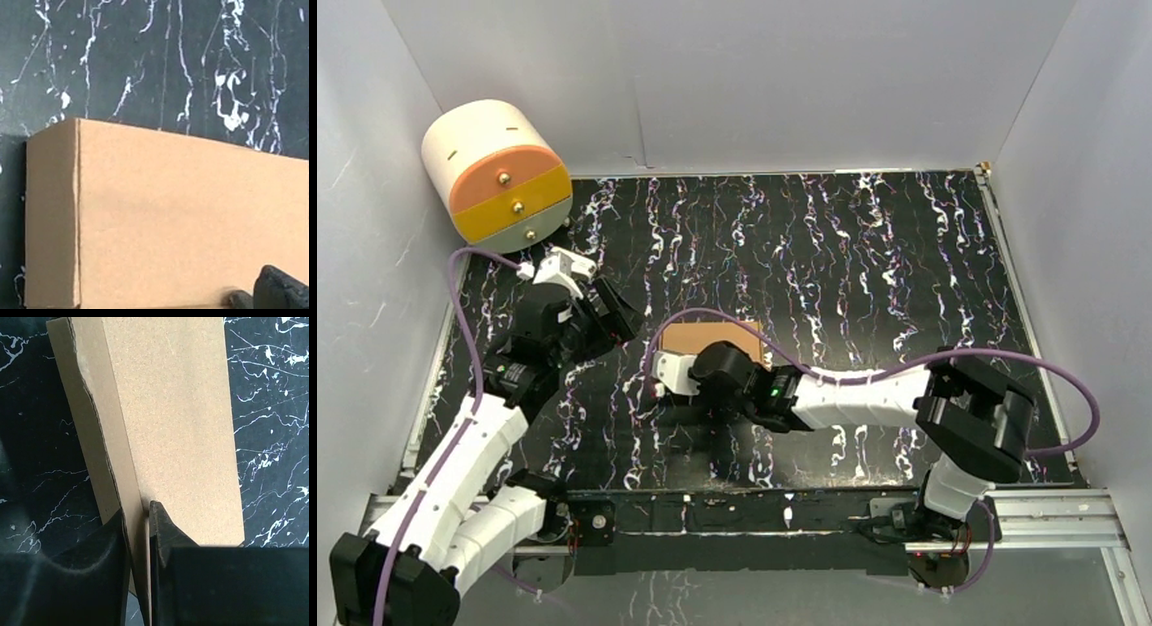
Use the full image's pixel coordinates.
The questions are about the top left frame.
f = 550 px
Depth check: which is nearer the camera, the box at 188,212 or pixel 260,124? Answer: box at 188,212
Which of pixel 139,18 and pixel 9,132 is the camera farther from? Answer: pixel 139,18
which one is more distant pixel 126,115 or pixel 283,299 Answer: pixel 126,115
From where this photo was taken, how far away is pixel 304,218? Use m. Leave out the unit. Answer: 0.353
